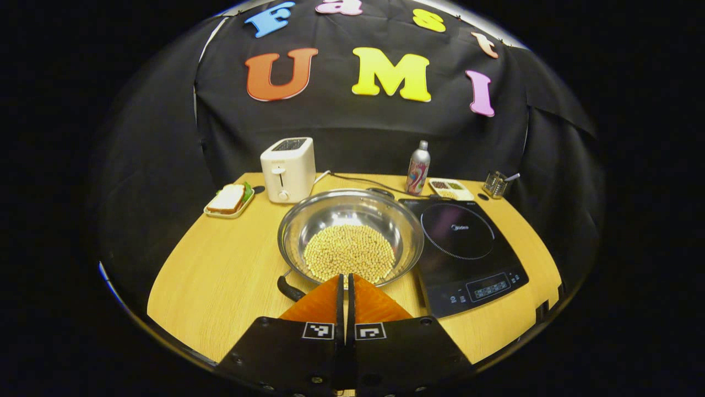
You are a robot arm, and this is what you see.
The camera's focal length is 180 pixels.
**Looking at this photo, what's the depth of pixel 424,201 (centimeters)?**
43.2

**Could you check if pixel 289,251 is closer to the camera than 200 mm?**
nope

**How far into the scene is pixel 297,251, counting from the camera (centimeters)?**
30.7

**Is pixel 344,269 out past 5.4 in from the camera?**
yep

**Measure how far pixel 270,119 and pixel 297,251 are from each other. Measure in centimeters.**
68.4

